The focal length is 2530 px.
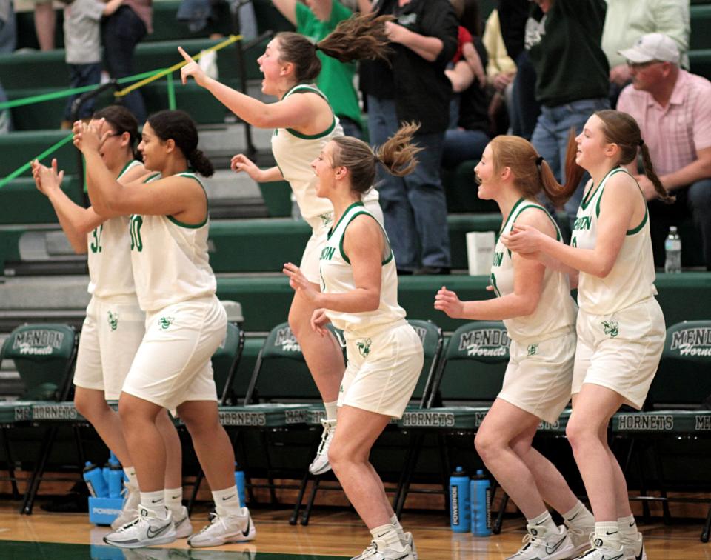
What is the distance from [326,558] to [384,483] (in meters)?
2.93

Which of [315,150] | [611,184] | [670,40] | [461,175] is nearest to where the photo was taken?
[611,184]

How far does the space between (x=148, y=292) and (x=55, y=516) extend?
9.10 ft

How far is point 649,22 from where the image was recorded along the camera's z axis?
14.9 m

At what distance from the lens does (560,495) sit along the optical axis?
992cm

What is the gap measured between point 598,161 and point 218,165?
9376 mm

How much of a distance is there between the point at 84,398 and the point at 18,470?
343 centimetres

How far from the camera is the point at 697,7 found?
17.5 meters

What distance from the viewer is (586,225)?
31.6ft

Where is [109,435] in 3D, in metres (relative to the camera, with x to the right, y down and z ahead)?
(-1.18, 0.74, 12.10)

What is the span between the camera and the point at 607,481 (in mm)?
9125

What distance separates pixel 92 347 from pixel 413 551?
2.84 m

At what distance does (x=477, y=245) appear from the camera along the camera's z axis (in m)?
14.6

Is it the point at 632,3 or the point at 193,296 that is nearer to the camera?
the point at 193,296

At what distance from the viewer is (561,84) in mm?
14141

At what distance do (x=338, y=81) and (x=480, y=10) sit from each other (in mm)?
2297

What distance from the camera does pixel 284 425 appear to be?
41.7ft

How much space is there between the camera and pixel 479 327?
12.8 metres

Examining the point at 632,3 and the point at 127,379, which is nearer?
the point at 127,379

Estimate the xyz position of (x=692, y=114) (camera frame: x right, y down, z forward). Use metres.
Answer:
(1.82, -0.89, 13.63)

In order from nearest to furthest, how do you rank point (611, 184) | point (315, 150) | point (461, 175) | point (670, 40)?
point (611, 184) → point (315, 150) → point (670, 40) → point (461, 175)

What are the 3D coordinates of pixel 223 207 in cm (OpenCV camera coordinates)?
(-94, -52, 1803)

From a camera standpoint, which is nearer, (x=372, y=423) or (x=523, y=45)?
(x=372, y=423)
